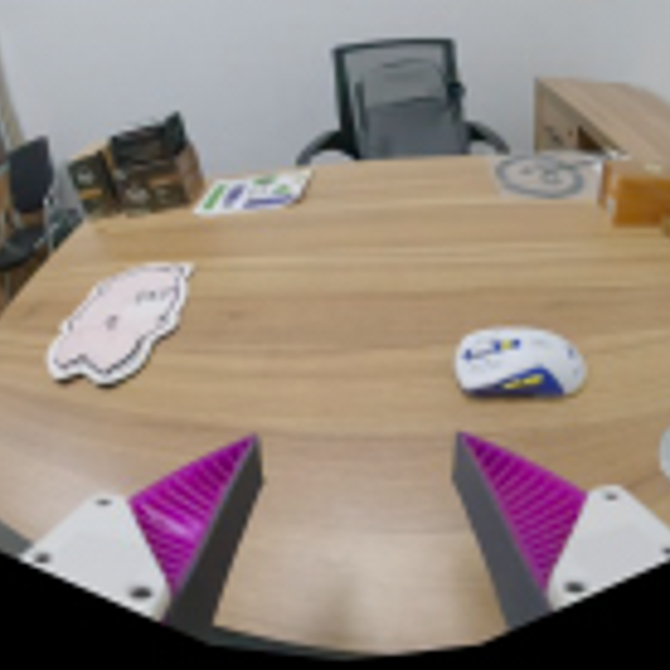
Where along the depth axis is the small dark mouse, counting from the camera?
I'd need a view that shows the small dark mouse, and this one doesn't.
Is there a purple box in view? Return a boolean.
False
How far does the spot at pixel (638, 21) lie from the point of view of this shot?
Around 101.4 centimeters
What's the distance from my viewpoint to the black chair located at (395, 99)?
Around 115.0 centimeters
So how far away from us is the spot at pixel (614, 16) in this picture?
Around 107.2 centimeters
